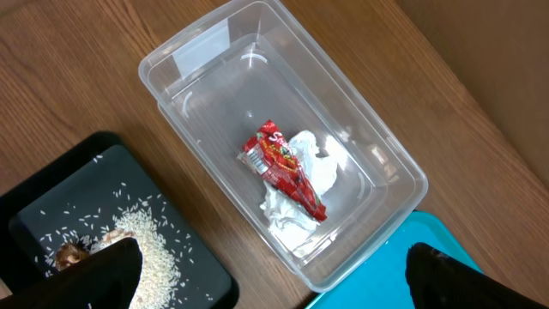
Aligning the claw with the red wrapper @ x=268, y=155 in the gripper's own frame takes 0.009 m left and 0.077 m down.
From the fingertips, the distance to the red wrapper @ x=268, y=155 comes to 0.245 m.
